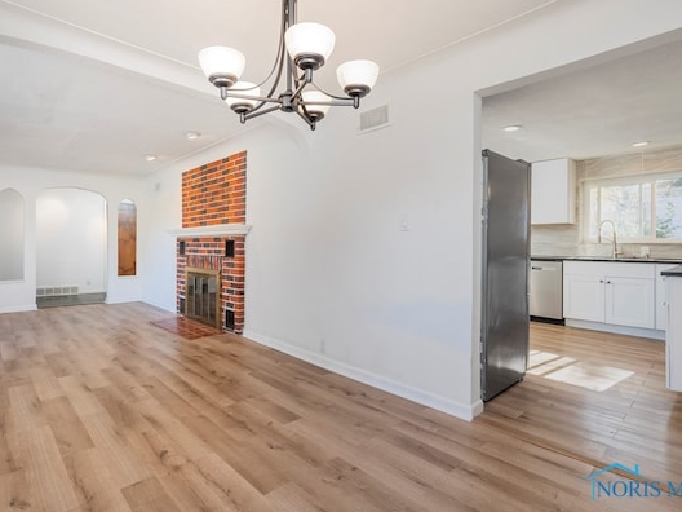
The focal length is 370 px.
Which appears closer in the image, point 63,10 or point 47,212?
point 63,10

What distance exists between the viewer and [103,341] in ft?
13.2

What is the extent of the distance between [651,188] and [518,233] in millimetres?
3340

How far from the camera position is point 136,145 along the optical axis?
4.72 meters

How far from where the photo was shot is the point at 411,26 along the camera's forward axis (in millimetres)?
2214

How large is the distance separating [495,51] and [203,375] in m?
3.22

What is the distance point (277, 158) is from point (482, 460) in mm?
3241

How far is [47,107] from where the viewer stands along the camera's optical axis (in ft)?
10.9

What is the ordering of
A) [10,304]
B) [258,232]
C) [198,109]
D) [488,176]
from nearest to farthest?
1. [488,176]
2. [198,109]
3. [258,232]
4. [10,304]

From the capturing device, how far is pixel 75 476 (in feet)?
5.61

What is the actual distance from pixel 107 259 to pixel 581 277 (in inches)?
301

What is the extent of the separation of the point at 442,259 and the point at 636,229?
423 centimetres

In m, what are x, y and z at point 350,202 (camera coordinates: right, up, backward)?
(0.08, 0.46, -3.17)

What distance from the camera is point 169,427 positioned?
2.21 metres

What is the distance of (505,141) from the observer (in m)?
4.38

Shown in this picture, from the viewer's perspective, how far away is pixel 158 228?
6.59 meters

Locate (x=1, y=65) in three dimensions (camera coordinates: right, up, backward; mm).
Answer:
(-2480, 1393, -2489)

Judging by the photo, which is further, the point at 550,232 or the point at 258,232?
the point at 550,232

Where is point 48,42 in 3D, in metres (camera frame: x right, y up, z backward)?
(-1.73, 1.27, -2.03)

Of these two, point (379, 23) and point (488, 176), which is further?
point (488, 176)

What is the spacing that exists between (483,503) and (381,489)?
439mm

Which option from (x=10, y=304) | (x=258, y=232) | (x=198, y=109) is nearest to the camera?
(x=198, y=109)

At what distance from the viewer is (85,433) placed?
2.09m
